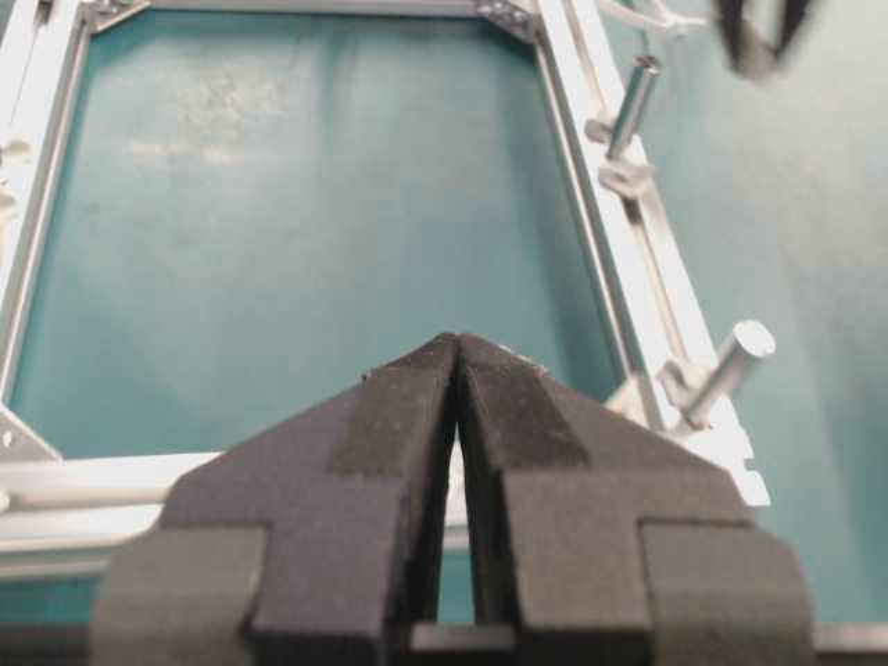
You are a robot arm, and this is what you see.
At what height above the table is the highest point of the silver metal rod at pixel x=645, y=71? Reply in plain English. It reaches 3.2 inches.
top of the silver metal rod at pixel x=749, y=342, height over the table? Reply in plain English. It reaches 3.2 inches.
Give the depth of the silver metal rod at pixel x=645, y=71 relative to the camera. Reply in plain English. About 14.8 inches.
